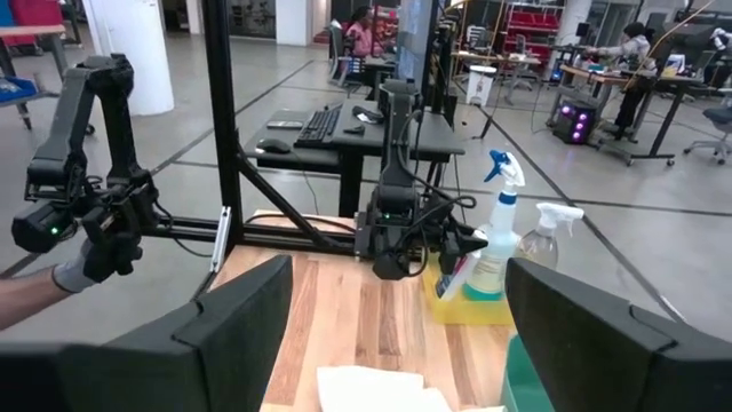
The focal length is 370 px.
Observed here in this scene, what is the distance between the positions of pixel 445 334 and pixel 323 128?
1.004 m

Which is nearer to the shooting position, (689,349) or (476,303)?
(689,349)

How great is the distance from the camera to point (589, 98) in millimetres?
5103

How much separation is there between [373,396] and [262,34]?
7162 mm

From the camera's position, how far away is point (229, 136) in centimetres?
79.5

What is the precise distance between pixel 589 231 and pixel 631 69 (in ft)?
9.350

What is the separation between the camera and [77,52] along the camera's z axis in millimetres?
5154

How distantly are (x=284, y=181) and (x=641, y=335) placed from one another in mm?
3018

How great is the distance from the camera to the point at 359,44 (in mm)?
4667

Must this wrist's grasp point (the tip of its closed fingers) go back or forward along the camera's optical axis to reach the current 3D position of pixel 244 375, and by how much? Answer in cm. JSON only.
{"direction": "back", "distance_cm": 3.3}

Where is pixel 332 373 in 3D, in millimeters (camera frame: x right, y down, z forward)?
(-54, 260, 583)

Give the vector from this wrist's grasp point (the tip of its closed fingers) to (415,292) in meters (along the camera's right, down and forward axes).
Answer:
(0.100, 0.170, 0.726)

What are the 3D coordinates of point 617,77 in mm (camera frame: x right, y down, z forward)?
(3130, -1638, 4599)

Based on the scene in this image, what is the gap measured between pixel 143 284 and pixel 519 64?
597.4cm

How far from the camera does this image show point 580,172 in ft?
13.848

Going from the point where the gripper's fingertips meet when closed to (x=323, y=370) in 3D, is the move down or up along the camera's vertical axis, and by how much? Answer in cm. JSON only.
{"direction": "down", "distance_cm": 23.8}

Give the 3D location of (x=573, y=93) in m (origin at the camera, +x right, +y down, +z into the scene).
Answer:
(3.011, -1.674, 5.364)

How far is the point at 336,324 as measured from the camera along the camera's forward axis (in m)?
0.731

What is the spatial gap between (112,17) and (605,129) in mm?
6090

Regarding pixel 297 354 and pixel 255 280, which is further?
pixel 297 354

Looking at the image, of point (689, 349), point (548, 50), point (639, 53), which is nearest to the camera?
point (689, 349)

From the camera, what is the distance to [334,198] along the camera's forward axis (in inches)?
111.00

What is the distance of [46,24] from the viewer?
296.1 centimetres

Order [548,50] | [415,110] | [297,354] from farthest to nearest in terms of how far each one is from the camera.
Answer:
[548,50]
[415,110]
[297,354]

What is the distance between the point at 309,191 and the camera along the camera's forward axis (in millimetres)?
2866

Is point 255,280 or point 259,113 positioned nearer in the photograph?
point 255,280

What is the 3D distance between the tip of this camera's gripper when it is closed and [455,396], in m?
0.602
